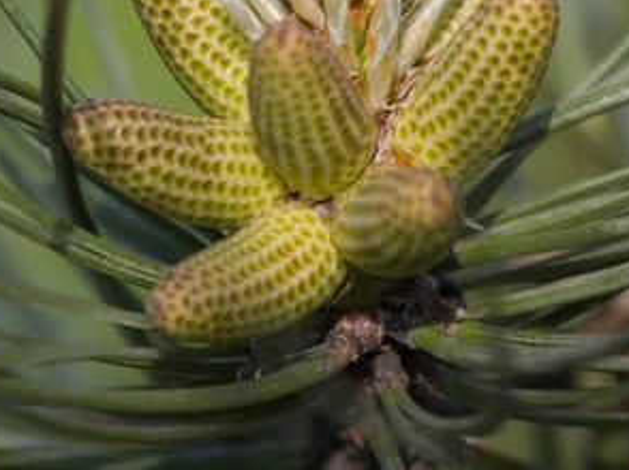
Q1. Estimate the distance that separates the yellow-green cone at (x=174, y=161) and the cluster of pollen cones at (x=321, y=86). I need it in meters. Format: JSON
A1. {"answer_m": 0.013}

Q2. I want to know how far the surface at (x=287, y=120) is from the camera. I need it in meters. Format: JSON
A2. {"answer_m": 0.184}

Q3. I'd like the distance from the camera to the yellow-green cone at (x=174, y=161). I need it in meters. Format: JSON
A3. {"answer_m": 0.186}

